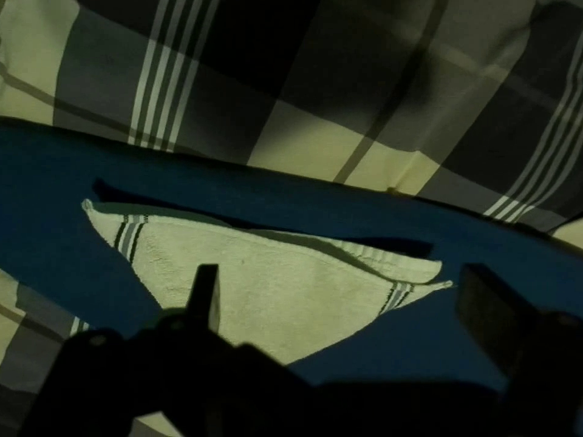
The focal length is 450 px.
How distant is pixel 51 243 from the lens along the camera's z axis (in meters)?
0.37

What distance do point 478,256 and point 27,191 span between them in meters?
0.38

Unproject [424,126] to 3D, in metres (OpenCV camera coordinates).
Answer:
(0.100, -0.070, 0.348)

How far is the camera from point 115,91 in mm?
325

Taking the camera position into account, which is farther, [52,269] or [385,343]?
[385,343]

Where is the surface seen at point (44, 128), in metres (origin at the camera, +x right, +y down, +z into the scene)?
(-0.196, -0.071, 0.341)

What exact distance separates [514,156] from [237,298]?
25.0cm

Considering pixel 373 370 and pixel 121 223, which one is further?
pixel 373 370

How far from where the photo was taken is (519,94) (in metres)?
0.35

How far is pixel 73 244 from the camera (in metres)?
0.37

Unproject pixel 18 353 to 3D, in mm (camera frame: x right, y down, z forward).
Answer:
(-292, 145, 456)

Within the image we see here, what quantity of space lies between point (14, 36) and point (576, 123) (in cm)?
43.9

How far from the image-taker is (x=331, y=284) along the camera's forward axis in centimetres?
36.1

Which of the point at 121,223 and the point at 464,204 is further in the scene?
the point at 464,204

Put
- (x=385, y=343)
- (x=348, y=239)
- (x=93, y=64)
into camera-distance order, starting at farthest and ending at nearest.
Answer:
(x=385, y=343) > (x=348, y=239) > (x=93, y=64)

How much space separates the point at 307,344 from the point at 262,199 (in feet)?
0.45

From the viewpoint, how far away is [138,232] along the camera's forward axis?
33.2cm

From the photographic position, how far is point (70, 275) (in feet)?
1.27

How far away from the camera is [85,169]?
34.3cm

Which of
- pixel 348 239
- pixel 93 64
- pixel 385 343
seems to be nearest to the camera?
pixel 93 64

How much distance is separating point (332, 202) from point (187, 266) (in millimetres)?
128

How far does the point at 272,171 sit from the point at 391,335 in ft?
0.65

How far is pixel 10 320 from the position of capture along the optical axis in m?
0.45
